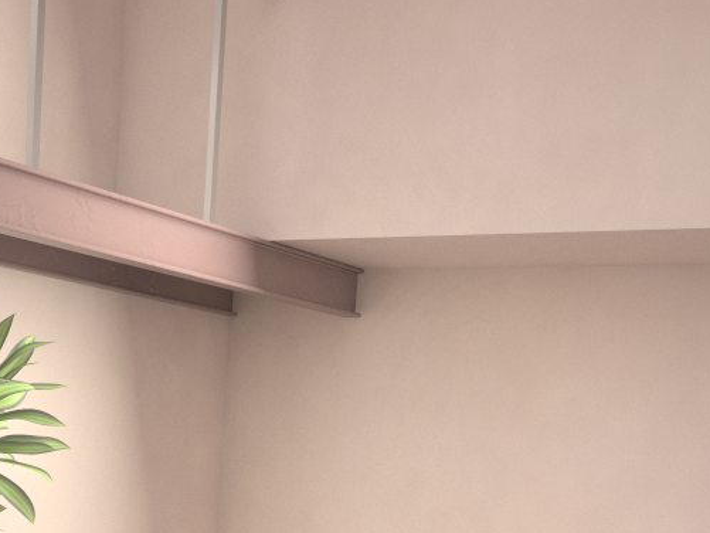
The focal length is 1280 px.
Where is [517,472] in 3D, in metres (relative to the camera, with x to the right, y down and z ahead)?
(0.67, 0.82, 5.27)

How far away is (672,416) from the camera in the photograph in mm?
4955

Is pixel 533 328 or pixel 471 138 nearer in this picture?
pixel 471 138

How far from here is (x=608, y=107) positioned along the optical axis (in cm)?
458

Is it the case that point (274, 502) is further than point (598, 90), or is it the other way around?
point (274, 502)

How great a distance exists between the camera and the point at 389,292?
5.75 metres

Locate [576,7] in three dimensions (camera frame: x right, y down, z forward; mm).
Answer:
(747, -833, 4717)

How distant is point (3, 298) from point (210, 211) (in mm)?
866

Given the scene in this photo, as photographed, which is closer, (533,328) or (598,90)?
(598,90)

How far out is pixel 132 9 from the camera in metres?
5.86

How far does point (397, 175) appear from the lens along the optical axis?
197 inches

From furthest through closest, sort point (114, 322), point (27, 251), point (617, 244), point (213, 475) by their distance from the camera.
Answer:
point (213, 475) > point (114, 322) > point (27, 251) > point (617, 244)

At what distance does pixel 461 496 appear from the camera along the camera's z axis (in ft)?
17.7

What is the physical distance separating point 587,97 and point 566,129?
12cm

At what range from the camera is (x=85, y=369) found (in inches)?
214

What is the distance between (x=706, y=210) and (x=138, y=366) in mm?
2553

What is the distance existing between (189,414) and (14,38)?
1.69 metres

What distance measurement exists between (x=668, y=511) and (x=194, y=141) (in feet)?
7.94

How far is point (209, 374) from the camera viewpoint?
6083 mm

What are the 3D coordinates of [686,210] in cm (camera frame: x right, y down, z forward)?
(108, -17, 437)

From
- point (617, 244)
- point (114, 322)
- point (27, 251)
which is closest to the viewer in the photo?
point (617, 244)

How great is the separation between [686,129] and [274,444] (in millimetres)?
2454

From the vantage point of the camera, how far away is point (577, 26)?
470 cm
